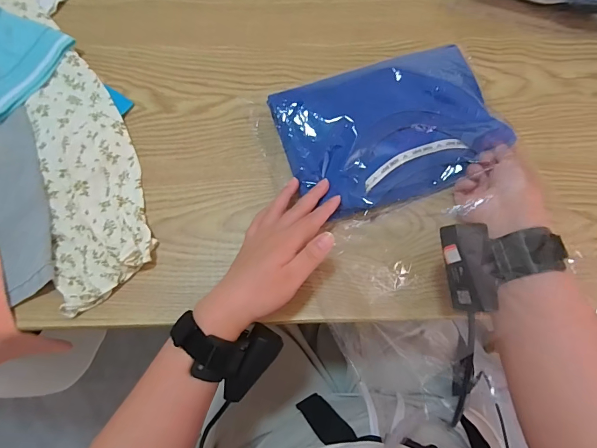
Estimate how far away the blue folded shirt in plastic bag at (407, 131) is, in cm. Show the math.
Edges: (300, 192), (511, 129)
Real size: about 23.7 cm
Apparent size = sqrt((511 - 300)^2 + (192 - 129)^2) = 220 px
Focal length: about 360 px
Depth = focal length * real size / apparent size = 360 * 23.7 / 220 = 38.8 cm
